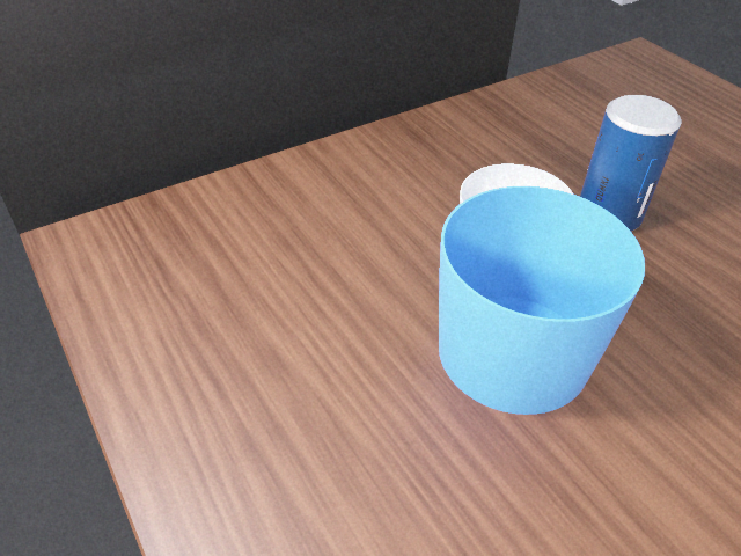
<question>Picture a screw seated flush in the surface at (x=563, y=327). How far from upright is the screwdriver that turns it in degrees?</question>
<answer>89</answer>
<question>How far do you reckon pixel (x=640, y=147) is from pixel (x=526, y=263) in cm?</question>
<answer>15</answer>
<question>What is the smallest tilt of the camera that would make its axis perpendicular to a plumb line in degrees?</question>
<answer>45</answer>
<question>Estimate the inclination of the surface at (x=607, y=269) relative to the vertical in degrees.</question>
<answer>4</answer>
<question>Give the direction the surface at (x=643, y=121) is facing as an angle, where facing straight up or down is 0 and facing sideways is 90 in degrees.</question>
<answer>1</answer>
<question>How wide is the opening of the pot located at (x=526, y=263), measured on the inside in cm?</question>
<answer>14</answer>
